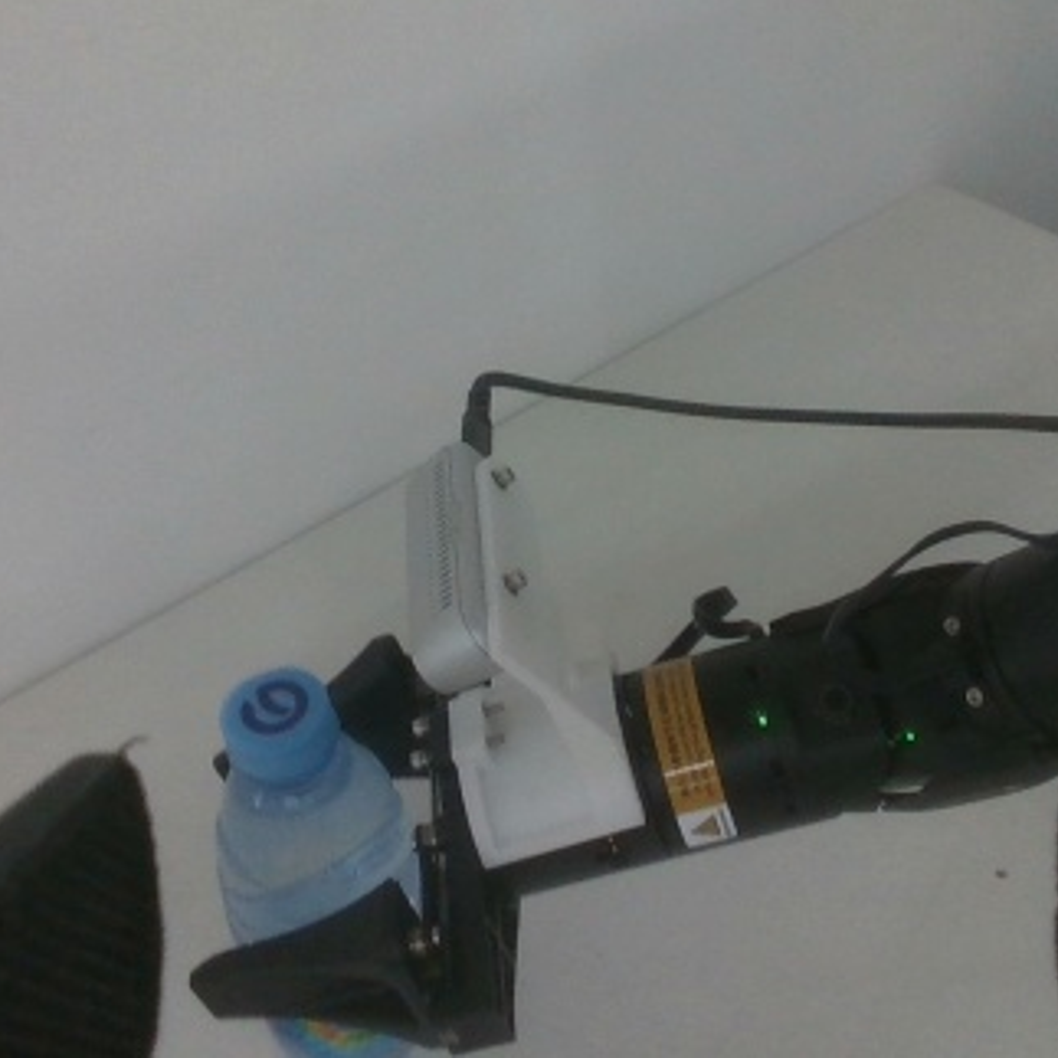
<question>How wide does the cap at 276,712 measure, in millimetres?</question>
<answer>My estimate is 29 mm.</answer>
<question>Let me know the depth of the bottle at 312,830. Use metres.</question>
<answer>About 0.416 m from the camera.</answer>
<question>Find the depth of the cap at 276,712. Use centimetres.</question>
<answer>Maybe 42.1 cm.</answer>
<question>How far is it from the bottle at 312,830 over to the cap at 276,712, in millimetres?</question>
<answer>Around 34 mm, point to point.</answer>
